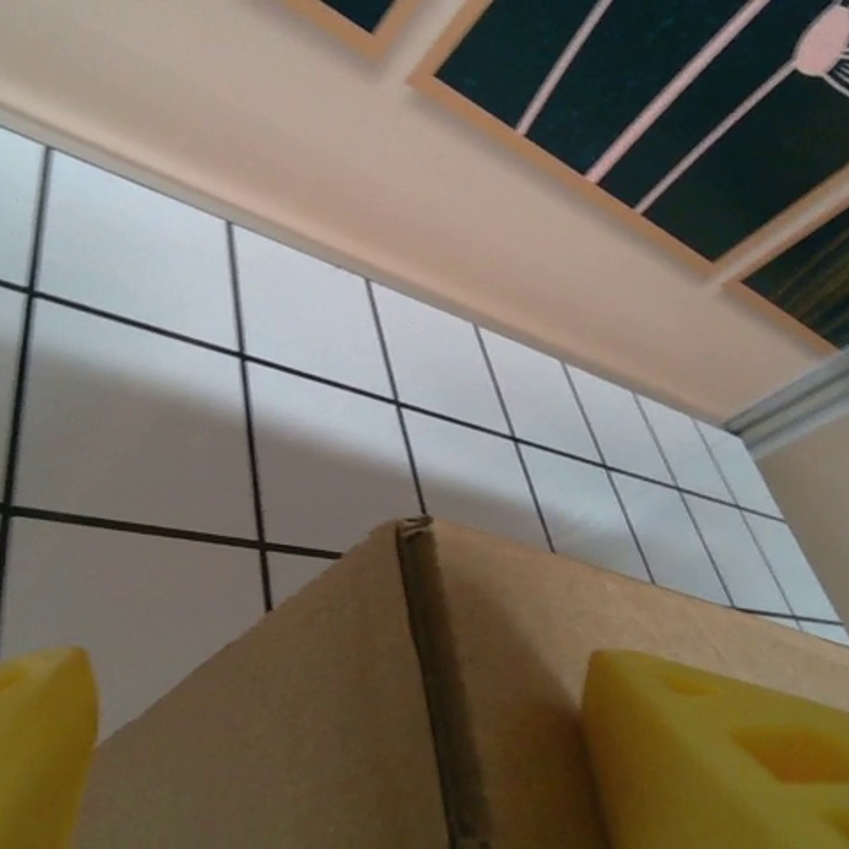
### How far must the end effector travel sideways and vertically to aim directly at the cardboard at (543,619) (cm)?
Right: 3.0 centimeters, then up: 0.1 centimeters

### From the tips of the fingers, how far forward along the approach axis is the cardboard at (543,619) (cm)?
1.1 centimeters

